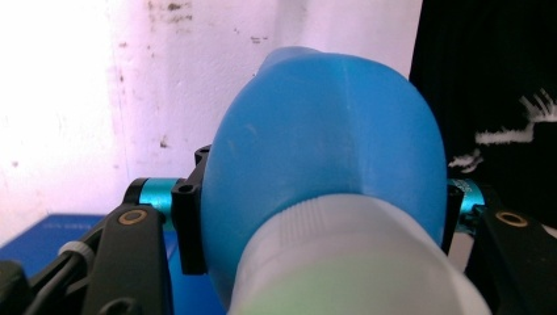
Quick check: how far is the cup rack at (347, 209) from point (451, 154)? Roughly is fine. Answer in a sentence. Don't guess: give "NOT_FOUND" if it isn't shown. NOT_FOUND
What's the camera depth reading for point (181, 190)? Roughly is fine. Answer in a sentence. From the viewpoint of this photo, point (181, 190) is 10 cm away.
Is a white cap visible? Yes
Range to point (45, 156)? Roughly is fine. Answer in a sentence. Looking through the camera, point (45, 156) is about 30 cm away.
